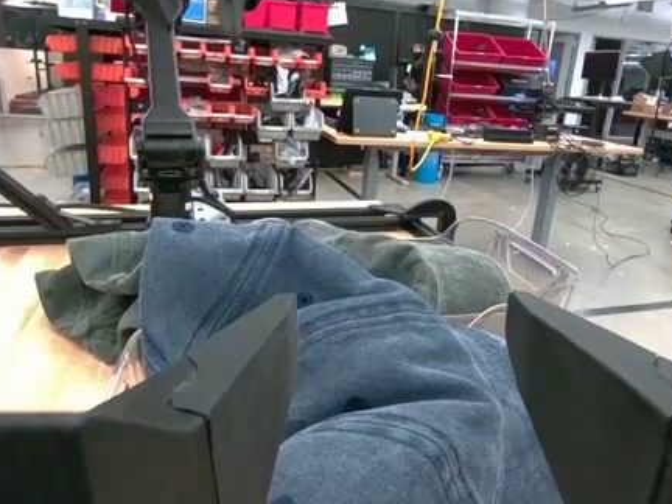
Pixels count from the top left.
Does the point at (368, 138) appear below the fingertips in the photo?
No.
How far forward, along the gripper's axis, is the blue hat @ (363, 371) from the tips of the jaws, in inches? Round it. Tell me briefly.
The approach-axis offset between the TCP and the blue hat @ (363, 371) is 4 inches.
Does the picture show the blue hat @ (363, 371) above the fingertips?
No.
